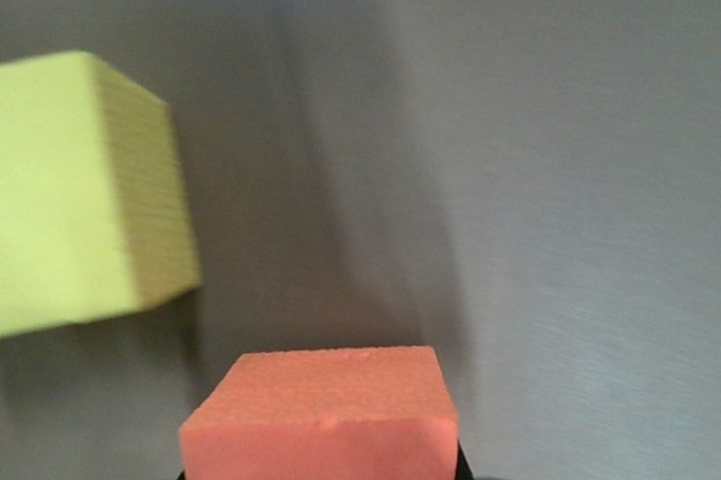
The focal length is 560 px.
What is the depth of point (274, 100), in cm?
17.6
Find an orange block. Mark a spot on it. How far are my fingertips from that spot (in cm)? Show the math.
Where the fingertips would meet: pixel (334, 447), depth ~ 16.4 cm
Orange block: pixel (320, 451), depth ~ 11.4 cm
Ahead = object depth - fingertip depth = 11.4 - 16.4 = -5.0 cm
Right of the fingertips ~ 0.0 cm
Down from the fingertips ~ -1.7 cm
Distance = sqrt(ahead**2 + right**2 + down**2) = sqrt((-5.0)**2 + 0.0**2 + (-1.7)**2) = 5.3 cm
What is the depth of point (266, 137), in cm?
17.7
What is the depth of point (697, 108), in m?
0.165
